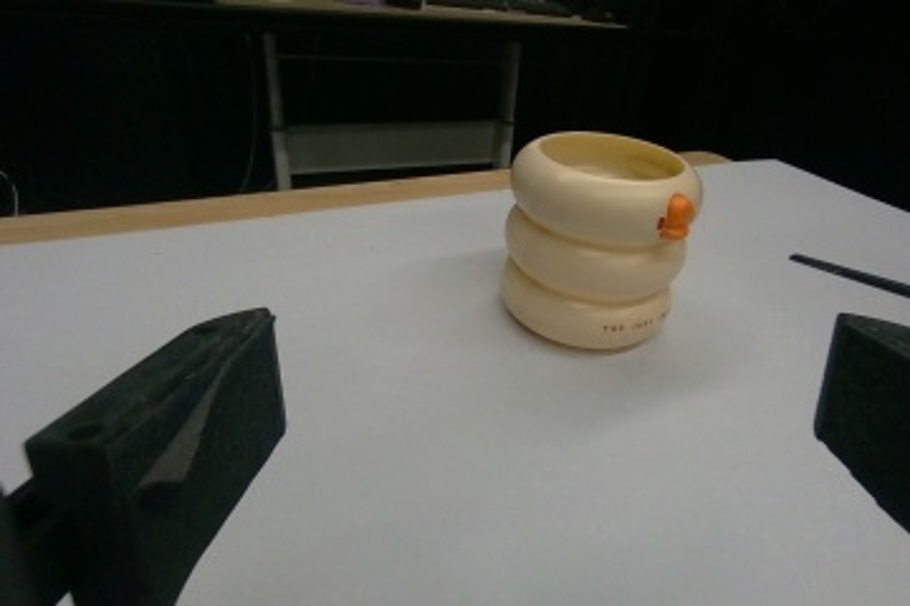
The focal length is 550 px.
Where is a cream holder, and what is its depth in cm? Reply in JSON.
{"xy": [607, 193], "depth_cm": 25.7}
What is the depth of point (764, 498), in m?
0.23
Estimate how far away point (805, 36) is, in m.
1.21
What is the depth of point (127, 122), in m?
1.37
